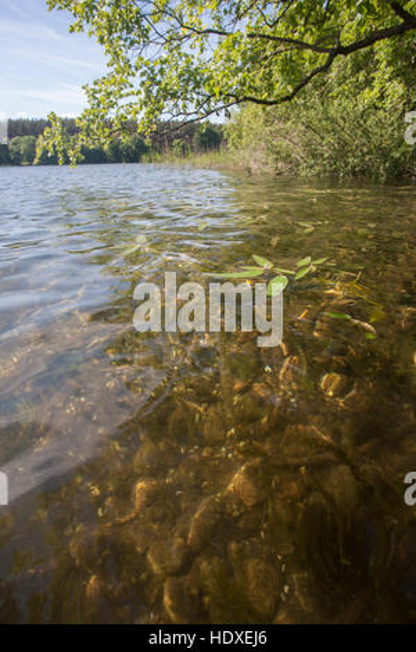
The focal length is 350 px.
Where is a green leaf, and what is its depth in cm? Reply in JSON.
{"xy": [239, 273], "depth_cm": 60.1}
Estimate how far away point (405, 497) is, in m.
0.303
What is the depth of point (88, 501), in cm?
30.7
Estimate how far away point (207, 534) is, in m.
0.291
